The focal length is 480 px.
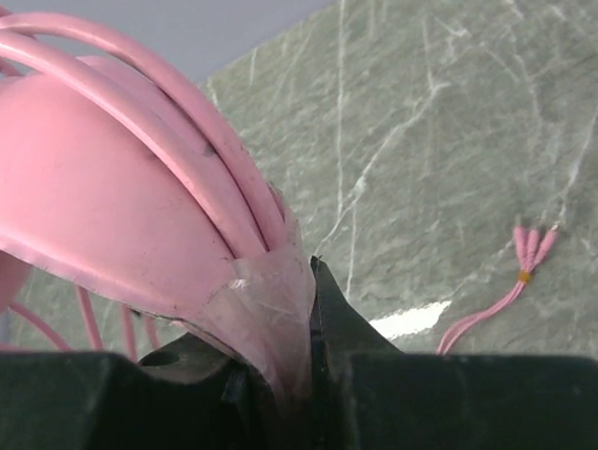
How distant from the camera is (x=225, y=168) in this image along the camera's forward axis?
95 mm

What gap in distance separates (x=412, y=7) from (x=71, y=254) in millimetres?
591

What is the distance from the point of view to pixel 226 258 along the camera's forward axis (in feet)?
0.283

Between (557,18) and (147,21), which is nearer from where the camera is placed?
(557,18)

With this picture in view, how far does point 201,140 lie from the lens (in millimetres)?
95

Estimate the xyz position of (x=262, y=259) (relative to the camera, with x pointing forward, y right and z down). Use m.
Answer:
(0.090, -0.007, 0.006)

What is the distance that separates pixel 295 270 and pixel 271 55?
639mm

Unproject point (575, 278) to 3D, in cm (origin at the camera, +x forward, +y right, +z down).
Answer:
(42.3, 25.1, 4.9)

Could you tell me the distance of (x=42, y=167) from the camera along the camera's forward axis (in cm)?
8.7

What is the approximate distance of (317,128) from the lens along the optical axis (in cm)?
61.2

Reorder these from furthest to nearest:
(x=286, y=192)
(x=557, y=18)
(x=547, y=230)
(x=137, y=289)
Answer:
(x=286, y=192), (x=557, y=18), (x=547, y=230), (x=137, y=289)

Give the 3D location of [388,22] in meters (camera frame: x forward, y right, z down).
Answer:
(0.587, 0.112, -0.255)

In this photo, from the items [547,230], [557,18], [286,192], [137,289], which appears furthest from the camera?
[286,192]

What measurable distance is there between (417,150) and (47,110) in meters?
0.479

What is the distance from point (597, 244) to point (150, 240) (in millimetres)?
448

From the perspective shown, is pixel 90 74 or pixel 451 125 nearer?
pixel 90 74

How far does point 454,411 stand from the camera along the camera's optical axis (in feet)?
0.104

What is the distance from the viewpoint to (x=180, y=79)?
9.8cm

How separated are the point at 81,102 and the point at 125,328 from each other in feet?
2.188

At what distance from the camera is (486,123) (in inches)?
19.48

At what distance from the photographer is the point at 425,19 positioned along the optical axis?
0.559 meters

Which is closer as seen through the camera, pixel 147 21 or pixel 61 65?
pixel 61 65

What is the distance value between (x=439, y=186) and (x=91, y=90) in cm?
46.3
